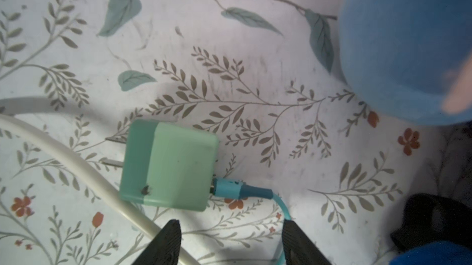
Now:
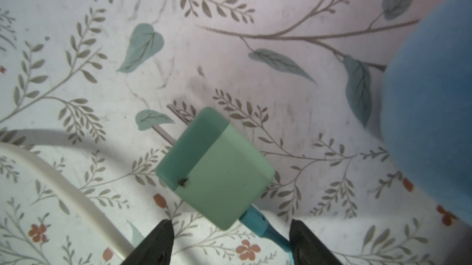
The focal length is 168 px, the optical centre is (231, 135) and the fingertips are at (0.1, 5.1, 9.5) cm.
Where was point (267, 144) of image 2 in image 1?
[245, 94]
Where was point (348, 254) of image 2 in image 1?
[328, 191]
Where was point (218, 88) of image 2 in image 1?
[195, 46]
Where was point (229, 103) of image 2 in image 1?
[207, 59]
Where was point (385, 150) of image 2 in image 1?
[350, 92]
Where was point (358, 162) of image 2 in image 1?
[327, 105]
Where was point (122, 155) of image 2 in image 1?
[107, 117]
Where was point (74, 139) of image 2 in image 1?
[57, 105]
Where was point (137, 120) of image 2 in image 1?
[120, 82]
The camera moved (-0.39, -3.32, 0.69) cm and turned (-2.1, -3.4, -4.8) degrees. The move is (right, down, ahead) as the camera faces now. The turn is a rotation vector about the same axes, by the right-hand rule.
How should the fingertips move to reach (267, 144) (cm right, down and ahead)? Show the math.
In image 1: (245, 94)
Lens distortion: small
Without the rotation = (245, 94) rotated by (2.1, 3.4, 4.8) degrees = (259, 89)
Parallax in y = 89 − 144 = -55 px
Pixels from centre = 89 − 135 = -46 px
Depth = (focal length × move down − pixels from centre × move ahead) / parallax = (168 × (-3.32) − (-46) × 0.69) / (-55) = (-557.76 − (-31.74)) / (-55) = -526.02 / (-55) = 9.6 cm
Right of the camera = (x − centre x) × depth / focal length = (267 − 231) × 9.6 / 168 = 2.1 cm
Down from the camera = (y − centre y) × depth / focal length = (144 − 135) × 9.6 / 168 = 0.5 cm
From the fingertips = (right, down, depth) − fingertips = (2.1, 0.5, 9.6) − (0.1, 5.1, 9.5) = (2.0, -4.6, 0.1) cm
Between the fingers? no
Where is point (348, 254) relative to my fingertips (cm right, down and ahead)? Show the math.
In image 1: (328, 191)
Lens distortion: small
Without the rotation = (328, 191) rotated by (2.1, 3.4, 4.8) degrees = (335, 195)
Parallax in y = 195 − 254 = -59 px
Pixels from centre = 195 − 135 = 60 px
Depth = (focal length × move down − pixels from centre × move ahead) / parallax = (168 × (-3.32) − 60 × 0.69) / (-59) = (-557.76 − 41.4) / (-59) = -599.16 / (-59) = 10.2 cm
Right of the camera ≈ 7.1 cm
Down from the camera ≈ 6.7 cm
From the fingertips = (right, down, depth) − fingertips = (7.1, 6.7, 10.2) − (0.1, 5.1, 9.5) = (7.0, 1.6, 0.7) cm
Between the fingers? no
